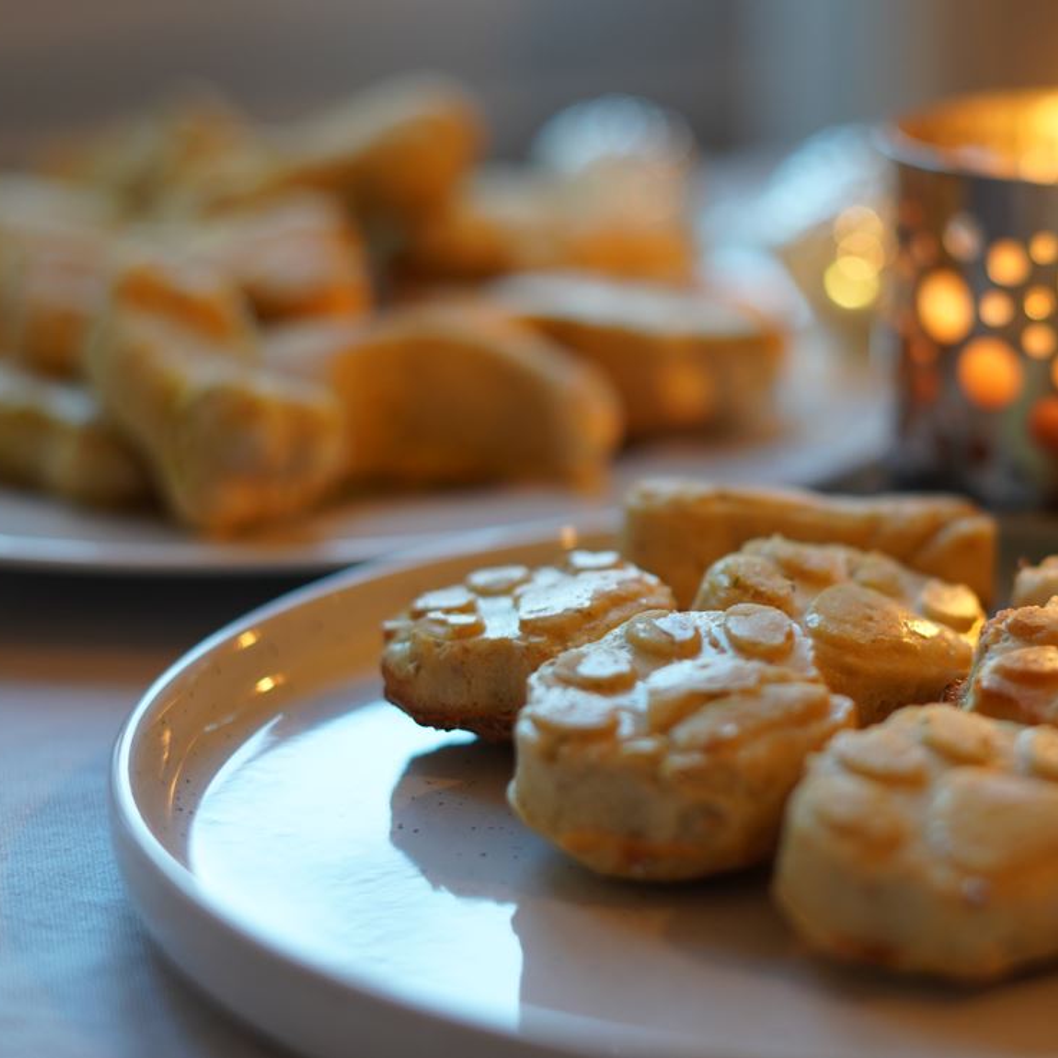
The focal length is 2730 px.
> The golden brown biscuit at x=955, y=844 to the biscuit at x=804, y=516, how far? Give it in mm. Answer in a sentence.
The segment joining the golden brown biscuit at x=955, y=844 and the biscuit at x=804, y=516 has a length of 99 mm.
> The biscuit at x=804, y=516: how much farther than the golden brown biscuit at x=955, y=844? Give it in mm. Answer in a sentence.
The distance from the camera to the biscuit at x=804, y=516 exceeds that to the golden brown biscuit at x=955, y=844 by 90 mm.
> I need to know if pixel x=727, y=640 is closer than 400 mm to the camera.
yes
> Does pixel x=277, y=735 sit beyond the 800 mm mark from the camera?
no
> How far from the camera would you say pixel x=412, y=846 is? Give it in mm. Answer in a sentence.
Relative to the camera, pixel x=412, y=846 sits at a depth of 339 mm.
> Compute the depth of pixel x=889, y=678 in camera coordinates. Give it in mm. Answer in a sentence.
Along the camera's viewing axis, pixel x=889, y=678 is 347 mm out.
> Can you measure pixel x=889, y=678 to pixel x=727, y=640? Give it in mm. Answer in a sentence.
Between pixel x=889, y=678 and pixel x=727, y=640, the distance is 23 mm.
